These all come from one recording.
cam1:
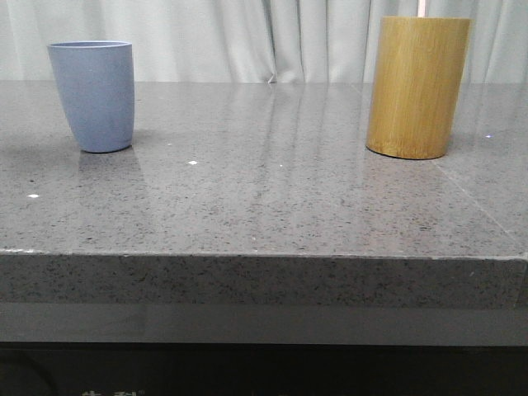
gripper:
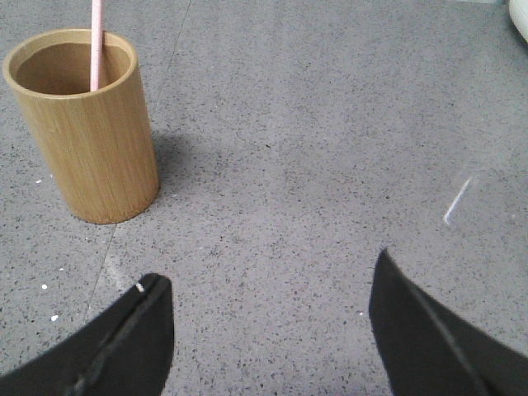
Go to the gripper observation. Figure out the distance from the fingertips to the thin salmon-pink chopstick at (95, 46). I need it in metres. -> 0.245 meters
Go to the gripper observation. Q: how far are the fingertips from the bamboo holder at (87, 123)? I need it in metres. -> 0.195 meters
